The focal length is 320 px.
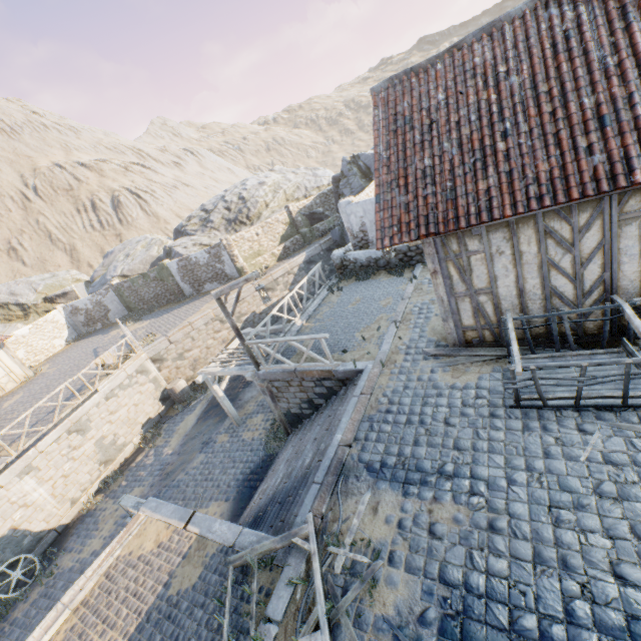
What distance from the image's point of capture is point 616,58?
5.26m

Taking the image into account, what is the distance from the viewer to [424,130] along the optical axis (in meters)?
6.92

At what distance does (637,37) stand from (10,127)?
318 ft

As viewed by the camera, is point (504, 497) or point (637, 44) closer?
point (504, 497)

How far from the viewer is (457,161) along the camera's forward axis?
636 centimetres

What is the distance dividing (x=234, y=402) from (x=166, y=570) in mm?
10330

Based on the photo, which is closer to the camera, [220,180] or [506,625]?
[506,625]

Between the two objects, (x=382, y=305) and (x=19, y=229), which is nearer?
(x=382, y=305)

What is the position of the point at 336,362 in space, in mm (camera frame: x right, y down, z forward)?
(433, 1159, 8938)

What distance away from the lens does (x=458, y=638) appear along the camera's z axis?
3.56 m

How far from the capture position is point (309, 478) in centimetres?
638

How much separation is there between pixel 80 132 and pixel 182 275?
7701 cm

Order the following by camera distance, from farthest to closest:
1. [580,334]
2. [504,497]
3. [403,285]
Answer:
[403,285] > [580,334] > [504,497]

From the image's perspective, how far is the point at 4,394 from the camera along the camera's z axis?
21.5 meters

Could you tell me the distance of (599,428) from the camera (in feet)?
16.1

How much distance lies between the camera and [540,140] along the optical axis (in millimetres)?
5625

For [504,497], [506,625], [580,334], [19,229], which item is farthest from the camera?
[19,229]

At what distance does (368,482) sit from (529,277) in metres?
4.91

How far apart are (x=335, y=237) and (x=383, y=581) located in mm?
21076

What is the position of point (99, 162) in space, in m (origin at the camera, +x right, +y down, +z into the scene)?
(-41.97, -29.98, 60.91)

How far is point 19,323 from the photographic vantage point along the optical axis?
27.3 meters

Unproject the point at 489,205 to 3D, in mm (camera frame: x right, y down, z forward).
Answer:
(3094, -2102, 5875)

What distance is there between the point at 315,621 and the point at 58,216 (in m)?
66.6
